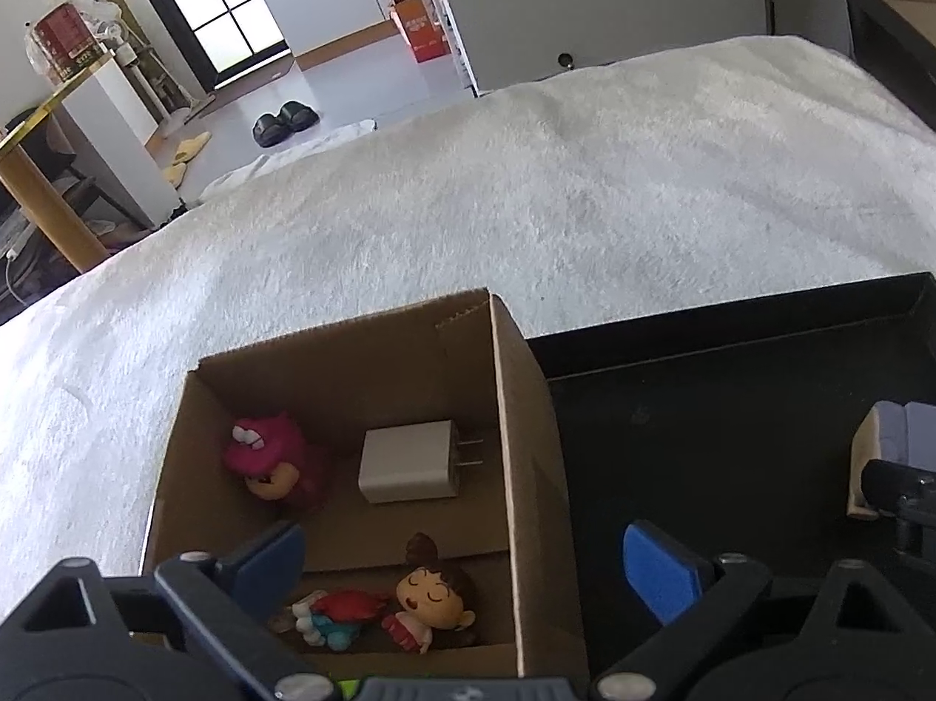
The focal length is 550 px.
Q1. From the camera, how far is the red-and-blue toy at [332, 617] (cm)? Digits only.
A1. 22.6

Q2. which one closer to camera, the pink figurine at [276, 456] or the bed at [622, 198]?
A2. pink figurine

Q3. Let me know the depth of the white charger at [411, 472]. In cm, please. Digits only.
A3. 25.9

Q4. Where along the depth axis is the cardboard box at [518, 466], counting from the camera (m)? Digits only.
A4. 0.175

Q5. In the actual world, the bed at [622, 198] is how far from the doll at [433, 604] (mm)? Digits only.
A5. 316

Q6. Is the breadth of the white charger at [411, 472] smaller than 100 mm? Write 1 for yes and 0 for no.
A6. 1

